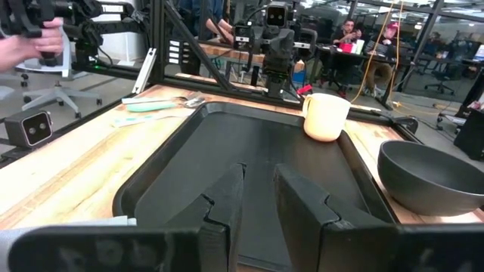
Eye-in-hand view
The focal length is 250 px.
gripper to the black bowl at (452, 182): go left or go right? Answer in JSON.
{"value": "right"}
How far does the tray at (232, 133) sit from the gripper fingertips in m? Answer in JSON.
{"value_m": 0.423}
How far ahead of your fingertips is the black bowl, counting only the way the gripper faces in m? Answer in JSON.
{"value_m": 0.250}
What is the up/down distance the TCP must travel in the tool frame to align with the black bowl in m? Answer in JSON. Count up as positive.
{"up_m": -0.157}
